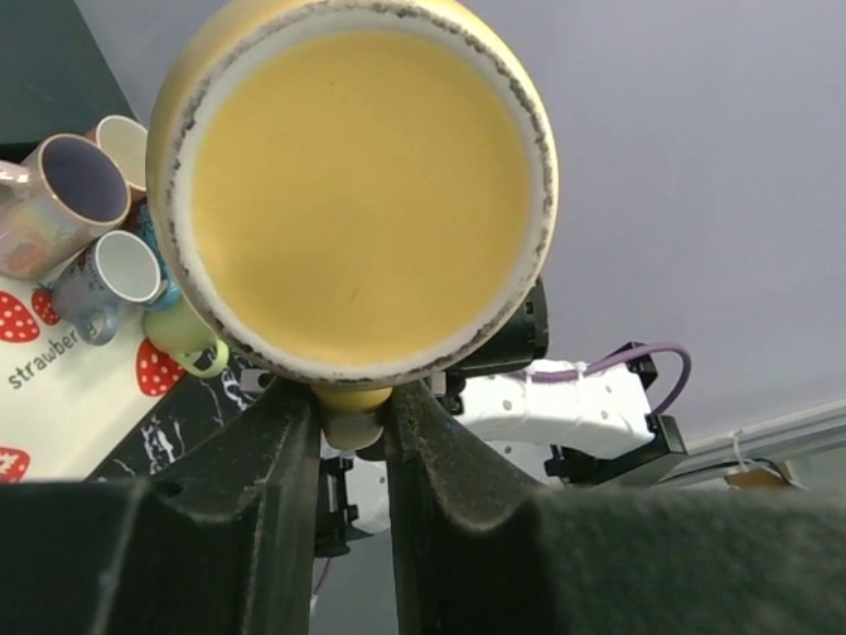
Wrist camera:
> Taking x to grow rightward, would the offset dx = x_centre - x_object for the purple mug at x=53, y=204 be negative or positive?
Positive
> If you were moving the blue-handled mug at x=105, y=283 instead, would you move it right or left, as the camera sees it, to put it dead centre?
Right
